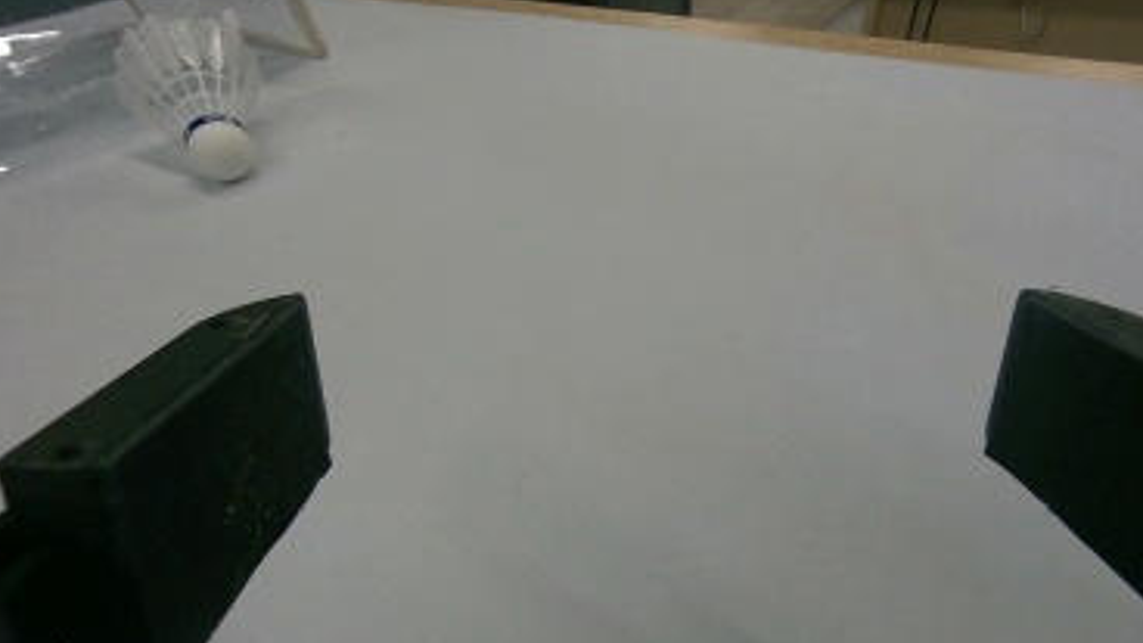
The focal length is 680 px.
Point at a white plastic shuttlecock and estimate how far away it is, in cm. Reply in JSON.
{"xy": [184, 60], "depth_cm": 30.4}
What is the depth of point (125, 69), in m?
0.313
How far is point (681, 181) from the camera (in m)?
0.281
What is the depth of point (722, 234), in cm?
24.8
